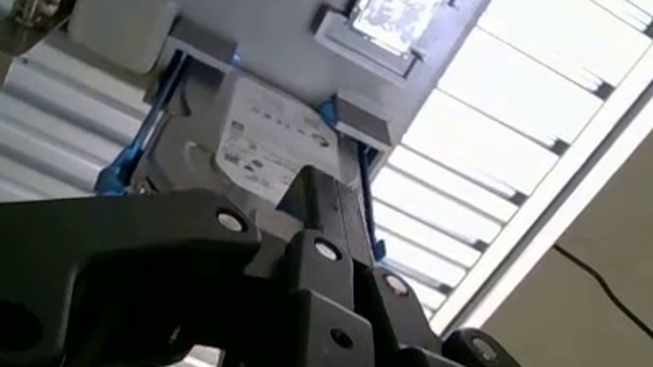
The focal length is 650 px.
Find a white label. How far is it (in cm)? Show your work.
Position in the image: (274, 135)
Opposite edges: (226, 125), (339, 176)
Span in pixels = √((339 − 226)² + (176 − 125)²) = 124 px
Physical span ≈ 5.8 cm
Distance = focal length × physical span / span in pixels = 650 × 5.8 / 124 = 30.4 cm
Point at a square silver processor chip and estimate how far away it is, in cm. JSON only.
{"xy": [393, 12], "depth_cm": 32.5}
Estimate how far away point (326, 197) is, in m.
0.147
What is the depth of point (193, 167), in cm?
25.1
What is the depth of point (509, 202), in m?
0.403
